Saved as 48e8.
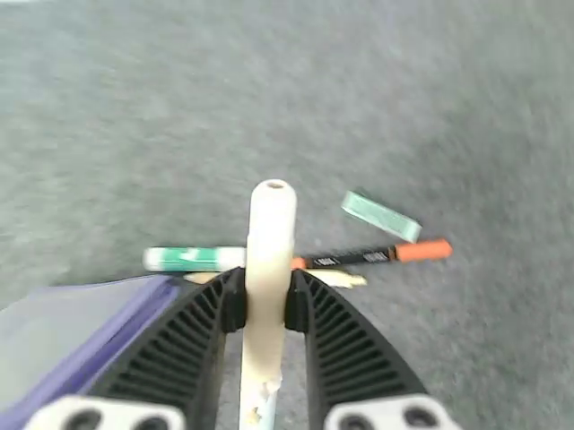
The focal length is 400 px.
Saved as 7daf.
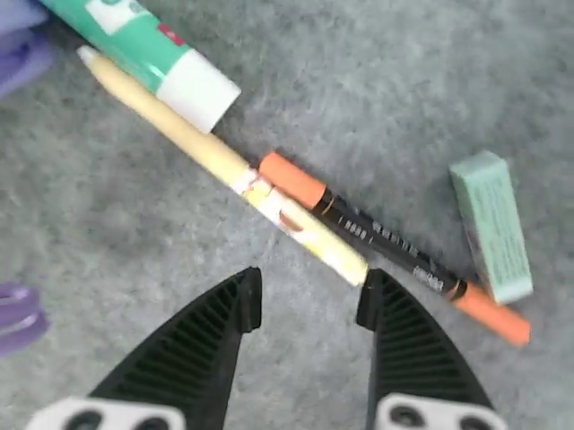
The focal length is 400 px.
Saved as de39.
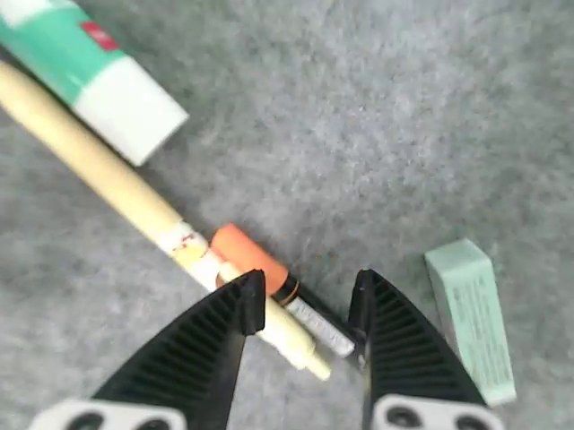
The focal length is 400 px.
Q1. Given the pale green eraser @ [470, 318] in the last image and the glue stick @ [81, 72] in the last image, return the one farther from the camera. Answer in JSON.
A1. {"value": "pale green eraser"}

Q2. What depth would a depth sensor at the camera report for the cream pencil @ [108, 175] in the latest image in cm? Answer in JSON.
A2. {"value_cm": 12.2}

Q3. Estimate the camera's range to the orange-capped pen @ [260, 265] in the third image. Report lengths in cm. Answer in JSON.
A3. {"value_cm": 13.3}

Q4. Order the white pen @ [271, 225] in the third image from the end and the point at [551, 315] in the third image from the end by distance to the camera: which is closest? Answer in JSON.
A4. {"value": "white pen @ [271, 225] in the third image from the end"}

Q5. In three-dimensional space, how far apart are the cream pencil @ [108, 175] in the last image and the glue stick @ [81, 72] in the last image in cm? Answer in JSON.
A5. {"value_cm": 3.0}

